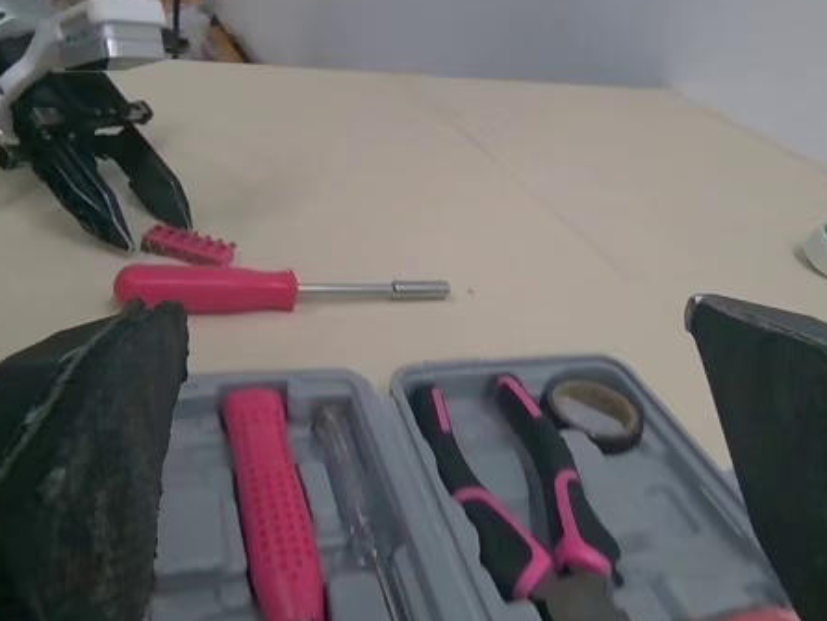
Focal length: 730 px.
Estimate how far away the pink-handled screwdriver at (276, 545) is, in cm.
22.5
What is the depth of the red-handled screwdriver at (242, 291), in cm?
37.6
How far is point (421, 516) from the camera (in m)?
0.243
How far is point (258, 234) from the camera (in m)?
0.425
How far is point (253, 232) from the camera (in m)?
0.423
